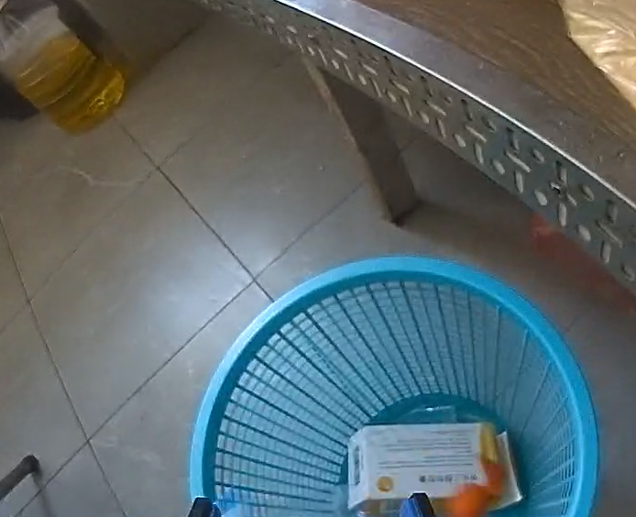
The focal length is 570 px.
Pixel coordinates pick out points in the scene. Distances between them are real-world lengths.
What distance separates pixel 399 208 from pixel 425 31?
37.6 centimetres

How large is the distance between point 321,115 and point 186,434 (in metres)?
0.453

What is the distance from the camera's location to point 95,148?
3.099 feet

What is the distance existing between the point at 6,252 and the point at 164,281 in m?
0.407

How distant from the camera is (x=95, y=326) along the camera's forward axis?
2.390 feet

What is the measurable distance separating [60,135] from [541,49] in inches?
39.96

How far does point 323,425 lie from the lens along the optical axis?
453 millimetres

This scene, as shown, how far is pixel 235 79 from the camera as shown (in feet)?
2.895

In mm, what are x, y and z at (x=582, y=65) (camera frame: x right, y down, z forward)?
(108, -86, 210)

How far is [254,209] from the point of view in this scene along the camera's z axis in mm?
722

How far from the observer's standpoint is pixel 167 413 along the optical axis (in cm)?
61.7

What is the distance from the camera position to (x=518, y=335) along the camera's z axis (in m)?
0.336

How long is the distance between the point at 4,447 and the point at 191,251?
39.6 centimetres

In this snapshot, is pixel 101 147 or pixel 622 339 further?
pixel 101 147

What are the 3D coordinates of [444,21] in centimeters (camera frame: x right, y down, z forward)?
(5.9, -11.6, 25.1)

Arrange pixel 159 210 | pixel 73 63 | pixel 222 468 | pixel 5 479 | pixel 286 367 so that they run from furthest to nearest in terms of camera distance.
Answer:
pixel 73 63, pixel 159 210, pixel 5 479, pixel 286 367, pixel 222 468

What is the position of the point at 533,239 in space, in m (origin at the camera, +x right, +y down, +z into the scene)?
(0.225, -0.026, 0.564)

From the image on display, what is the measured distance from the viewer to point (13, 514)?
2.064ft

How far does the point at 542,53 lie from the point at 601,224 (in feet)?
0.256

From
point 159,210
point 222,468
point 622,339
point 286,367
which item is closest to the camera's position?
point 222,468

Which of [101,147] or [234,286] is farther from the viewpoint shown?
[101,147]

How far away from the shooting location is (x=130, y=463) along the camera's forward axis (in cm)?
60.3

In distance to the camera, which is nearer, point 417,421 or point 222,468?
point 222,468
